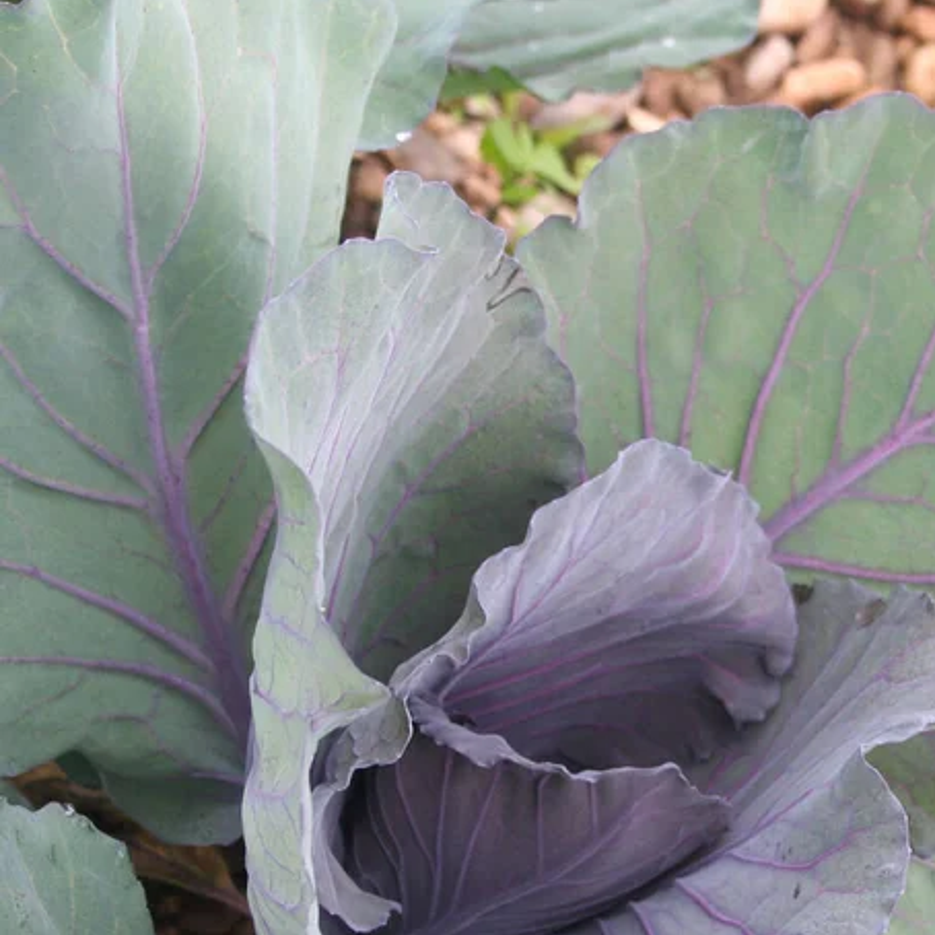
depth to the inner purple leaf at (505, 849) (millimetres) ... 480
